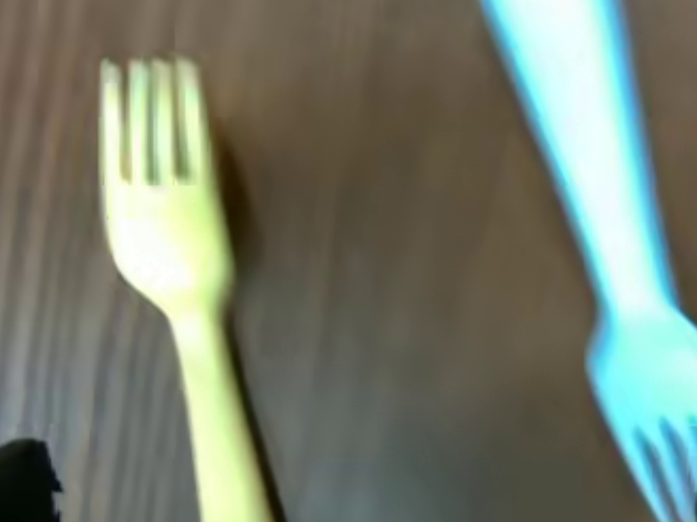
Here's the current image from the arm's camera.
Tell me the distance from the camera to the cream fork near (186, 305).
around 15.3cm
Tell me the distance from the camera to the white fork near (582, 143).
around 13.3cm
Tell me the distance from the camera to the point at (241, 484).
around 17.9cm
Tell me the distance from the camera to the point at (578, 207).
around 13.9cm
